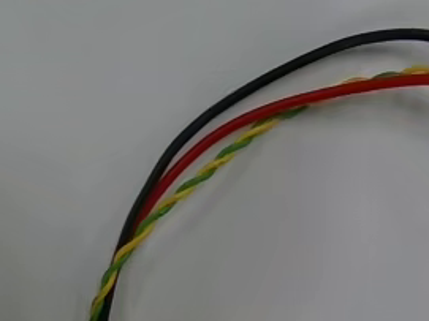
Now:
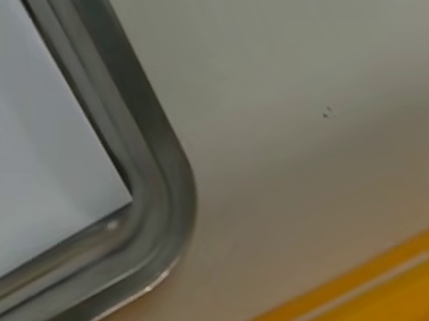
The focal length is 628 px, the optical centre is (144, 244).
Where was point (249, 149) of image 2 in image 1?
out of view
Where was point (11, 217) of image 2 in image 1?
out of view
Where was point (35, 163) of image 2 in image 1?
out of view
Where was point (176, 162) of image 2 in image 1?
out of view
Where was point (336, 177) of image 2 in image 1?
out of view
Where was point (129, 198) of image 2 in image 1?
out of view
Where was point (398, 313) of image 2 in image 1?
out of view
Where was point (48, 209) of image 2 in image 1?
out of view
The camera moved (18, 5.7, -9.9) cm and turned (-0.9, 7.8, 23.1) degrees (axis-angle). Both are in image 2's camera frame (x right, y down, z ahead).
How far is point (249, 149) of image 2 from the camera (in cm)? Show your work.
Same point in image 1: out of view, so can't triangulate
Depth ≈ 27.5 cm
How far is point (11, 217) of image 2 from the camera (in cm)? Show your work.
Same point in image 1: out of view, so can't triangulate
Depth ≈ 25.6 cm
